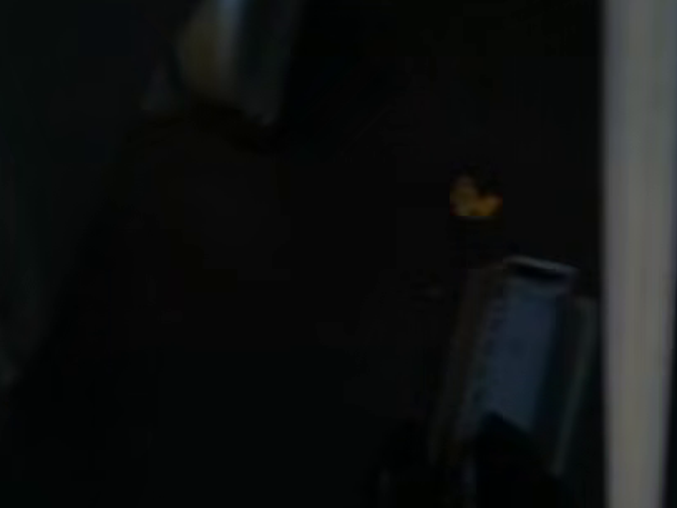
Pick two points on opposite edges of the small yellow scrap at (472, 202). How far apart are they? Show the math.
True size ≈ 4.3 cm
Edge pixels: (452, 188), (491, 216)
Size in the image = √((491 - 452)² + (216 - 188)²) = 48 px
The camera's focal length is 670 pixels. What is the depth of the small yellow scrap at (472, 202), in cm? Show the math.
Depth = focal length × true size / size in the image = 670 × 4.3 / 48 = 60.0 cm
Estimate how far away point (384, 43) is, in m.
0.51
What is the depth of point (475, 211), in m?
0.58
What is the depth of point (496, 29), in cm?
51.7
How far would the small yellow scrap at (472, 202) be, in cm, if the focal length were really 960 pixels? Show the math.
Depth = focal length × true size / size in the image = 960 × 4.3 / 48 = 86.0 cm
